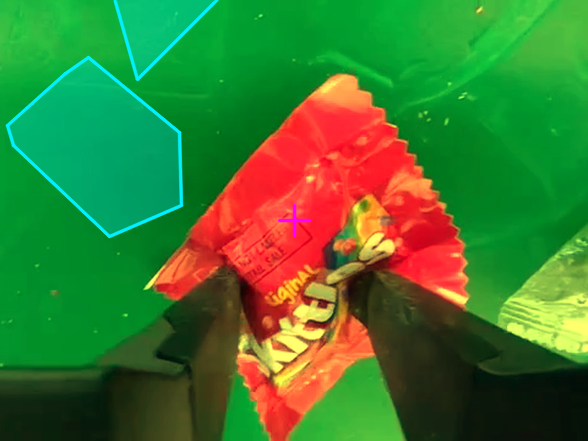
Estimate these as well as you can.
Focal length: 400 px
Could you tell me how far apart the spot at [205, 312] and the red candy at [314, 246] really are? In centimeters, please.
3.3 cm.
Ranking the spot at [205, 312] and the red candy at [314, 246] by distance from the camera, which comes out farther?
The red candy at [314, 246].
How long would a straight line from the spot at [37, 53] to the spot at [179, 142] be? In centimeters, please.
4.5 cm.
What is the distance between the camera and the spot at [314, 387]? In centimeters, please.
10.6 cm.
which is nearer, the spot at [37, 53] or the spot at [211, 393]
The spot at [211, 393].
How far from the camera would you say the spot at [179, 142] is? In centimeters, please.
11.9 cm.
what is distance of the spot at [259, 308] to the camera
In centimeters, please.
9.9 cm.
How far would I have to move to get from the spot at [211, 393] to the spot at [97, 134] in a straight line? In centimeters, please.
8.4 cm.
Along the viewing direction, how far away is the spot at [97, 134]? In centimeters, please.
11.5 cm.
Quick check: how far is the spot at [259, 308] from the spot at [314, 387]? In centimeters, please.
2.8 cm.
